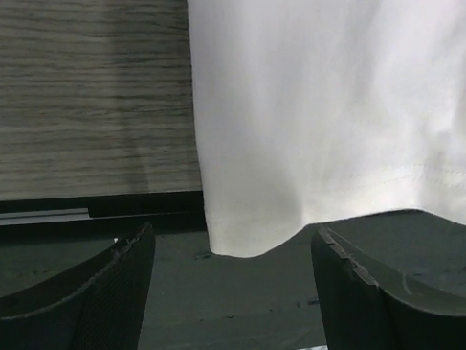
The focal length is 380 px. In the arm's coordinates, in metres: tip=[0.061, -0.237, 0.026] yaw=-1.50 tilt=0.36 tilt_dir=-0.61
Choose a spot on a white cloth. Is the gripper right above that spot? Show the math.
White cloth: pixel (369, 85)
Where the gripper would land: (233, 231)
Error right in the image: about 0.056 m
Error up in the image: about 0.052 m
Image right, in the arm's axes = (cos(yaw), sin(yaw)) = (cos(-1.50), sin(-1.50)) = (0.071, -0.997)
Image up, in the arm's axes = (-sin(yaw), cos(yaw)) = (0.997, 0.071)
Move = error right * image right + error up * image up = 0.056 * (0.071, -0.997) + 0.052 * (0.997, 0.071) = (0.056, -0.052) m
Target = tip + move = (0.061, -0.237) + (0.056, -0.052) = (0.117, -0.289) m
Length of the move = sqrt(0.056^2 + (-0.052)^2) = 0.076 m
Lined up (within 0.02 m)? 0.076 >= 0.02, so no
